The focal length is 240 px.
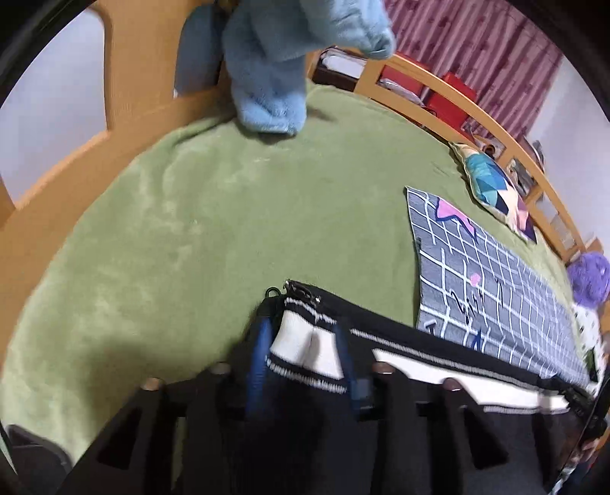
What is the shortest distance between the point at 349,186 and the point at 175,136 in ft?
0.806

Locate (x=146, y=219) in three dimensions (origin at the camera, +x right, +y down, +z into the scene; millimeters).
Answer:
(-140, -41, 178)

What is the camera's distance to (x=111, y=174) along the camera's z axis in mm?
184

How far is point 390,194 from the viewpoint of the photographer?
338 millimetres

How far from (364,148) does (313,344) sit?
1.373ft

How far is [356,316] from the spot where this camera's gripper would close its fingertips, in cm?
4.6

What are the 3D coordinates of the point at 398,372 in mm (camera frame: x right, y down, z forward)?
(36, 39, 74)

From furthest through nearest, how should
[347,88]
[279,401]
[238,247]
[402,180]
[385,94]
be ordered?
[347,88]
[385,94]
[402,180]
[238,247]
[279,401]

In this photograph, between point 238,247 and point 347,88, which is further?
point 347,88

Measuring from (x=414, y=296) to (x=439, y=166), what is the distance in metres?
0.516

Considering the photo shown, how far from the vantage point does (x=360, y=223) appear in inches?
10.64

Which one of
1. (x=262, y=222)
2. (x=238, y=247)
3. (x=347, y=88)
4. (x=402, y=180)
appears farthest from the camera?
(x=347, y=88)

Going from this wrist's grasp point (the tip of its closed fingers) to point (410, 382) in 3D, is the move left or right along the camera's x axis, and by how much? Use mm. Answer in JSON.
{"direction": "right", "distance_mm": 38}

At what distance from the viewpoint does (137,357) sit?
11.7 cm

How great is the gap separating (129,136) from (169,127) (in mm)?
72

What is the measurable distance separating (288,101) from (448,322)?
38.2 cm

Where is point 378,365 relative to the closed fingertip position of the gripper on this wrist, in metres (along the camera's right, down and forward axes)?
(0.030, 0.003, -0.050)

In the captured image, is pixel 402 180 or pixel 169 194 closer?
pixel 169 194

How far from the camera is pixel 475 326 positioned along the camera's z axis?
219 mm

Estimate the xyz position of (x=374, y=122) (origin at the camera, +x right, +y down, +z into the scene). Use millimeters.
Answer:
(212, -406, 560)

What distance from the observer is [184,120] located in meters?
0.268

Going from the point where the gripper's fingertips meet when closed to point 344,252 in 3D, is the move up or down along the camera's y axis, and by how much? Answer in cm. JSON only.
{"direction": "up", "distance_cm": 4.8}

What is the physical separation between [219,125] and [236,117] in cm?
4.2

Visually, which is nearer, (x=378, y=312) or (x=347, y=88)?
(x=378, y=312)

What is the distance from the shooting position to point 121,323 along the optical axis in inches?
4.92

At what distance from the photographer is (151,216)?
0.182 metres

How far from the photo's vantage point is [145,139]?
21.5 cm
